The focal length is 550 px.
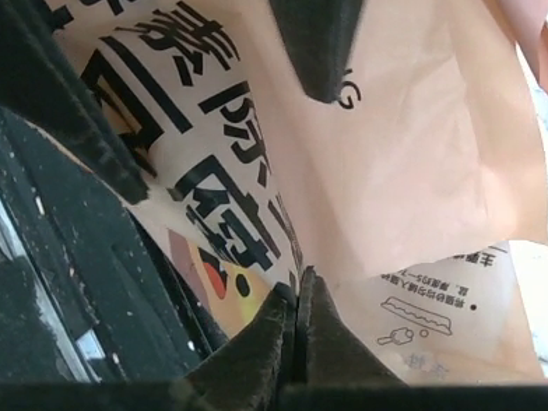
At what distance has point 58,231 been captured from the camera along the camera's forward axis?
0.300 metres

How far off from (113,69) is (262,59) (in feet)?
0.124

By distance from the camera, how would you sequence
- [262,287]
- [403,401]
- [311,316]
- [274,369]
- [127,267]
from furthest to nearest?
[127,267], [262,287], [311,316], [274,369], [403,401]

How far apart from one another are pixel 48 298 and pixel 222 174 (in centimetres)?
21.1

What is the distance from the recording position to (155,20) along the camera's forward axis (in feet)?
0.419

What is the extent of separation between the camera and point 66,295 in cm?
30.1

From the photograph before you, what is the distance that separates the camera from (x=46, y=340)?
0.301 m

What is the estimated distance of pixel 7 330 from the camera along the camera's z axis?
305mm

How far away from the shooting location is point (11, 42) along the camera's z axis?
2.52 inches

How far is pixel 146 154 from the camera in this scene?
122 millimetres

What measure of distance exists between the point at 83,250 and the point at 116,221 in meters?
0.024

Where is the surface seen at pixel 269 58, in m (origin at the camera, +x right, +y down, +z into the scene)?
(-0.001, -0.038, 0.142)

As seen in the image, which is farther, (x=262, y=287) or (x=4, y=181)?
(x=4, y=181)

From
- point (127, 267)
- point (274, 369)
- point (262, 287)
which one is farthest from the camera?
point (127, 267)

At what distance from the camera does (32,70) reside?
68mm

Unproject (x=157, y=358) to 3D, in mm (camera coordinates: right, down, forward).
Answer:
(-61, 81, 295)

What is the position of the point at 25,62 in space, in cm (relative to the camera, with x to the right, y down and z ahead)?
(-2.9, -1.7, 6.7)

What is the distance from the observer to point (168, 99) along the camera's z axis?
124 millimetres

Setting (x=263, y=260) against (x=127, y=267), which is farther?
(x=127, y=267)

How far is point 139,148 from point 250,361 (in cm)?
5.5

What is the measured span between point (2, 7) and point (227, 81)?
0.075 m
